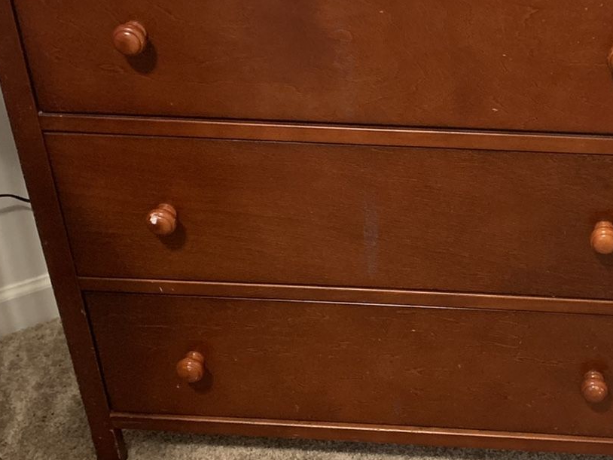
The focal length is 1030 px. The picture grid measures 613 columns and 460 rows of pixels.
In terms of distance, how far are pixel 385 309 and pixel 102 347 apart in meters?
0.35

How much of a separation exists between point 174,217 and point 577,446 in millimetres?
554

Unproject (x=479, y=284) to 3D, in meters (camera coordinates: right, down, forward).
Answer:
(0.19, 0.06, 1.13)

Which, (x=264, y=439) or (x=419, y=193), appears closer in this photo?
(x=419, y=193)

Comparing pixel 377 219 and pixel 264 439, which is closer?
pixel 377 219

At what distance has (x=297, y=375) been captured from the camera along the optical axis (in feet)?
4.14

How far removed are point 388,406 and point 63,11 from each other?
585 mm

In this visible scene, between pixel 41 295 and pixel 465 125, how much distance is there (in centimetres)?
84

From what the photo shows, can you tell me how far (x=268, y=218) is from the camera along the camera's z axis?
3.70ft

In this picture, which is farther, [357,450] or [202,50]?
[357,450]

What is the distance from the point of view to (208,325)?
4.06 feet

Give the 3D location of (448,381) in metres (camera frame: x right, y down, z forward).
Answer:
(0.17, 0.18, 1.22)

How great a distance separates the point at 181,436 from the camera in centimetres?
142

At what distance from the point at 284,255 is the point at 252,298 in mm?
78

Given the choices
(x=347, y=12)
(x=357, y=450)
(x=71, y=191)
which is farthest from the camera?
(x=357, y=450)

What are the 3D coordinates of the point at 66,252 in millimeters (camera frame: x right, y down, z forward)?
(-261, 24, 1199)

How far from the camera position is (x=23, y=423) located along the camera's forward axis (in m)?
1.46

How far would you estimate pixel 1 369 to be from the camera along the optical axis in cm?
156

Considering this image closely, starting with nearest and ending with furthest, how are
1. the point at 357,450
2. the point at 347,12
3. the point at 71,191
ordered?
the point at 347,12 → the point at 71,191 → the point at 357,450

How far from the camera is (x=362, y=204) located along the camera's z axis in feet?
3.59

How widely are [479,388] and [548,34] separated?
465 mm

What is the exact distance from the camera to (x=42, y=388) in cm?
151

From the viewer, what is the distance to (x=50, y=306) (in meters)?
1.64
